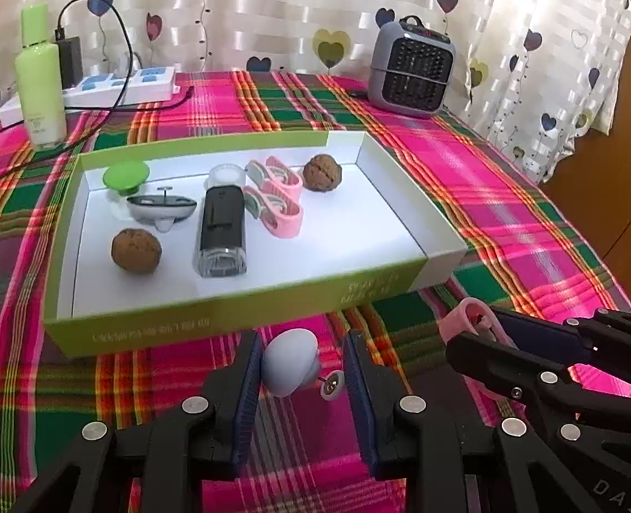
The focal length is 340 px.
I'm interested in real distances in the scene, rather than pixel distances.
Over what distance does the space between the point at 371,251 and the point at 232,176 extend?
110mm

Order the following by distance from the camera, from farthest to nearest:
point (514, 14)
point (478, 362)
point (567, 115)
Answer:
point (567, 115), point (514, 14), point (478, 362)

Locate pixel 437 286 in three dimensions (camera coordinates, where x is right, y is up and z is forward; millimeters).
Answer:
(84, -20, 222)

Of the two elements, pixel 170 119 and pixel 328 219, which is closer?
pixel 328 219

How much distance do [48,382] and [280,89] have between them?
437 millimetres

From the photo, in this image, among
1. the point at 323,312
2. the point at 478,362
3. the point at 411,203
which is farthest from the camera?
the point at 411,203

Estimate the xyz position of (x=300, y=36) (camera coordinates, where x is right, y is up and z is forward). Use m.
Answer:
(-0.021, 0.380, 0.495)

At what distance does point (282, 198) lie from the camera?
0.762 feet

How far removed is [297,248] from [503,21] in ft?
2.290

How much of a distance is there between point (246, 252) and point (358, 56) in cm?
49.4

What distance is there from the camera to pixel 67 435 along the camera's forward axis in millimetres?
110

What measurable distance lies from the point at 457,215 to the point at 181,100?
0.338m

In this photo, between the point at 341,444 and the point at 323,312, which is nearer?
the point at 341,444

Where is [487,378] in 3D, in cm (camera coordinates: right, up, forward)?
(6.7, -4.7, 11.3)

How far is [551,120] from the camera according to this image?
69.9 cm

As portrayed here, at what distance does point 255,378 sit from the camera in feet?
0.325

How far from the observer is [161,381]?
142 millimetres

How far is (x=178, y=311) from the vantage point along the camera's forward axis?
138mm

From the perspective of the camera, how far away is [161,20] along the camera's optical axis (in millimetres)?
386

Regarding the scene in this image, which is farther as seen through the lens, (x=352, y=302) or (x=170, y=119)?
(x=170, y=119)

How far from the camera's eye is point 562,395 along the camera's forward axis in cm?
8.2

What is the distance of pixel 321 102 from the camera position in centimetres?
41.7
